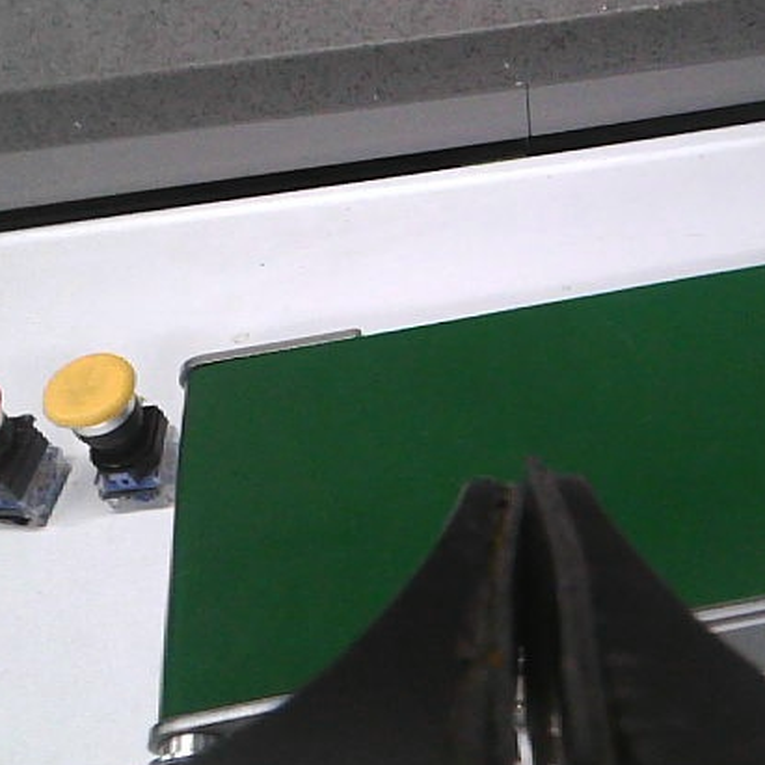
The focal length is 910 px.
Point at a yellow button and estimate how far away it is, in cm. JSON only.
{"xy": [90, 393], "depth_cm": 38.3}
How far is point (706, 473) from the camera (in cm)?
34.7
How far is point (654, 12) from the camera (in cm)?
50.5
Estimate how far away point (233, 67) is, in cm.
49.8
